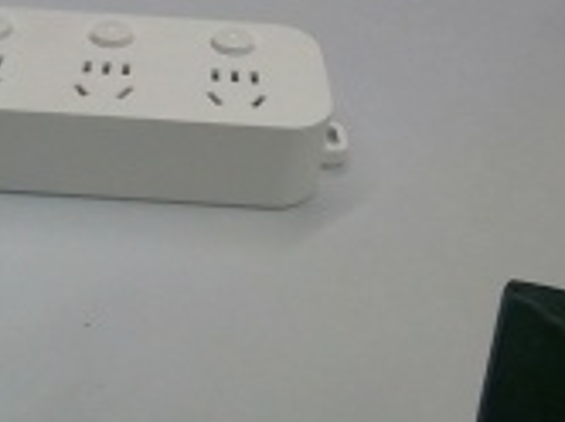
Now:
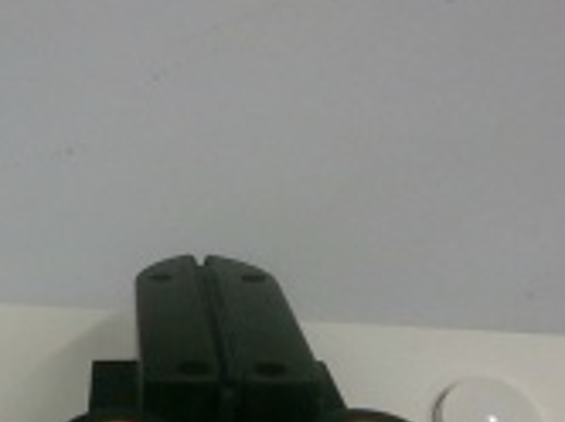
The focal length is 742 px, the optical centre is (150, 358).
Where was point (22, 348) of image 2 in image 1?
out of view
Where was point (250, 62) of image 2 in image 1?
out of view
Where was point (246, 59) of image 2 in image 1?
out of view
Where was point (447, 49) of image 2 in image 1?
out of view
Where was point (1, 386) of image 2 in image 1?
out of view
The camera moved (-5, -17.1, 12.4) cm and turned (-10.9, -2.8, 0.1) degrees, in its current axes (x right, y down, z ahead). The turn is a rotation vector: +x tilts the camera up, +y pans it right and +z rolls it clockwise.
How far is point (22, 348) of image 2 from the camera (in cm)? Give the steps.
Match in image 1: out of view, so can't triangulate
Depth ≈ 11.6 cm
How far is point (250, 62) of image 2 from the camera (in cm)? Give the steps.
Match in image 1: out of view, so can't triangulate
Depth ≈ 19.7 cm
